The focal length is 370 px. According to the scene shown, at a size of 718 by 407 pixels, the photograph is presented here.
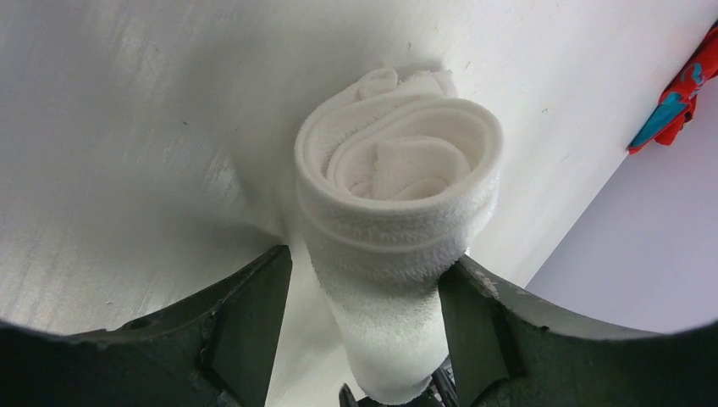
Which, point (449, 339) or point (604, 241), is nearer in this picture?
point (449, 339)

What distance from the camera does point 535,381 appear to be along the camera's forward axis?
6.3 centimetres

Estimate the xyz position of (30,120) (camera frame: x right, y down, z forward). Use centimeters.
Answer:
(-6.7, -1.7, 7.3)

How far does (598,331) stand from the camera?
6.1 centimetres

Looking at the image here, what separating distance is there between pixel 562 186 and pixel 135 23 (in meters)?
0.45

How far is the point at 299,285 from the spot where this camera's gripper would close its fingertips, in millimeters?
42

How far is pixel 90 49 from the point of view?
0.07 m

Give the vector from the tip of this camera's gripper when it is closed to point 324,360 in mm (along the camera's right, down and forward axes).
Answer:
(-25, 86, 95)

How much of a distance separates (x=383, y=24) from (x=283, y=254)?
8.7 cm

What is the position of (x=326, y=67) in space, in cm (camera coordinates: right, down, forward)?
(-1.2, -4.3, 11.3)

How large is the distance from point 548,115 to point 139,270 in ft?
0.89

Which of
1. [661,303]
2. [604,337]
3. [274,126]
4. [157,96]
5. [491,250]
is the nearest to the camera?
[604,337]

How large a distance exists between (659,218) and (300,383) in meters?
0.71

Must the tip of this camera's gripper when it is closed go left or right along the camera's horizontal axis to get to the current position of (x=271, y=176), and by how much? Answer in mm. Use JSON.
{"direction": "left", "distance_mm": 29}

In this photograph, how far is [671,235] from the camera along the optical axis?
63.9 centimetres

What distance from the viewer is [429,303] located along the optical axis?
0.442 ft

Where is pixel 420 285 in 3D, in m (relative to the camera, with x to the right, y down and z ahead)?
(0.019, 0.027, 0.123)

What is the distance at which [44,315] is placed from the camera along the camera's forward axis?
0.318 feet

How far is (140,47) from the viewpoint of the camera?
0.08 meters

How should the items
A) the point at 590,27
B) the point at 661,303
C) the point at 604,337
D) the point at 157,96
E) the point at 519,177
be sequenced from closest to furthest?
the point at 604,337
the point at 157,96
the point at 590,27
the point at 519,177
the point at 661,303

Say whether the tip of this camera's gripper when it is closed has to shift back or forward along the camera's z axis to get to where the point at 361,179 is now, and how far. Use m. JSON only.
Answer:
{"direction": "back", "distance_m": 0.024}

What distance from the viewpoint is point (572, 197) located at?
1.672 feet

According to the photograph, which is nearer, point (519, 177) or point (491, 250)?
point (519, 177)

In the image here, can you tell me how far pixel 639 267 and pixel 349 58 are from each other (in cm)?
75.8

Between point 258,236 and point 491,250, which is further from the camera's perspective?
point 491,250

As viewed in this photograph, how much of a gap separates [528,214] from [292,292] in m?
0.31

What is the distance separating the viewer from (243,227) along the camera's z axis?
0.13 m
